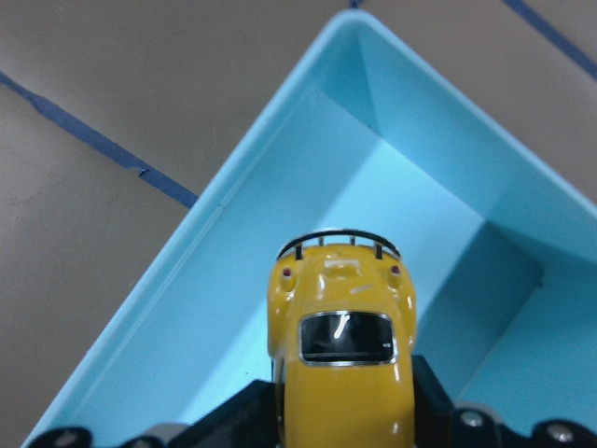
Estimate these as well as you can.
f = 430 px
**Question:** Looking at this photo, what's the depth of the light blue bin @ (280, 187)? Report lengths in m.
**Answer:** 0.281 m

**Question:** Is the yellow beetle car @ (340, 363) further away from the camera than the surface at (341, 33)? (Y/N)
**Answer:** N

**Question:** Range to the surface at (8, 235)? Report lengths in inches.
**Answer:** 10.5 in

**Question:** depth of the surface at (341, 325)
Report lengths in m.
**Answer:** 0.126 m

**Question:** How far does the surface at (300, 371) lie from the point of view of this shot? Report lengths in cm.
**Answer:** 12.0 cm

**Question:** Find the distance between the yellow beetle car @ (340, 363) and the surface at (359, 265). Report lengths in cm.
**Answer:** 3.4 cm

